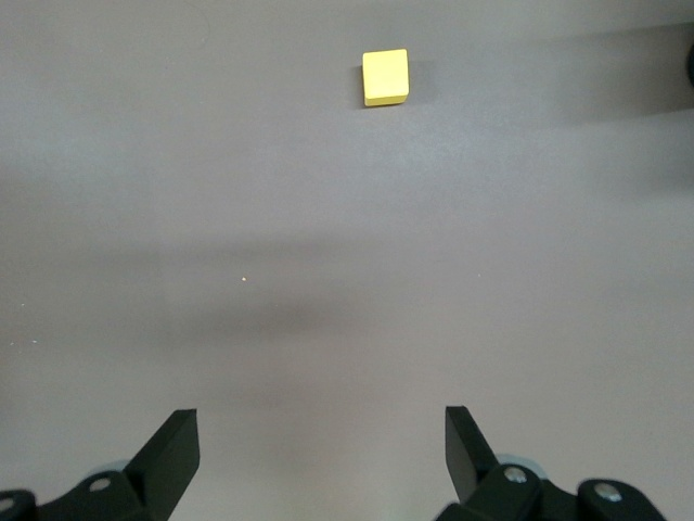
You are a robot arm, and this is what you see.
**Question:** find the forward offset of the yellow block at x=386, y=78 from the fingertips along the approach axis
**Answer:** 33.3 centimeters more.

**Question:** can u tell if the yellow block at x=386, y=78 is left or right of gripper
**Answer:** Going by the photo, right.

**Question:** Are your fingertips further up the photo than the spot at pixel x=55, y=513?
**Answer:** Yes.

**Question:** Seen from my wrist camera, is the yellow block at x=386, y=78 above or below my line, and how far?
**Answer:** Jog 22.8 centimeters up.

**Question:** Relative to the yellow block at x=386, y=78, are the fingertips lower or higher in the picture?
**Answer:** In the picture, the fingertips appear lower than the yellow block at x=386, y=78.

